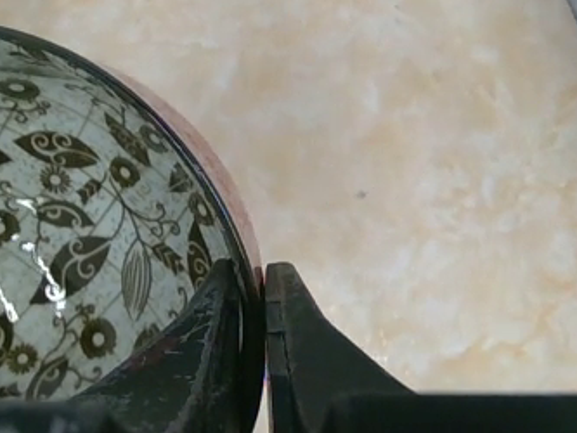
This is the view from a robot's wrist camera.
The 3D distance between point <80, 232> and point <170, 82> comes to 20.6 cm.
From the camera's viewpoint, the farther of point <170, 82> and point <80, 232> is point <170, 82>.
The segment joining point <576, 316> and point <397, 123> has a length of 14.7 cm.
Point <576, 316> and point <347, 366> differ in depth, and the closer of them is point <347, 366>.
The distance separating point <347, 366> and point <534, 317> is roughly 32.1 cm.
The depth of point <506, 97> is 39.6 cm.
In camera coordinates, point <397, 123> has a depth of 38.3 cm.
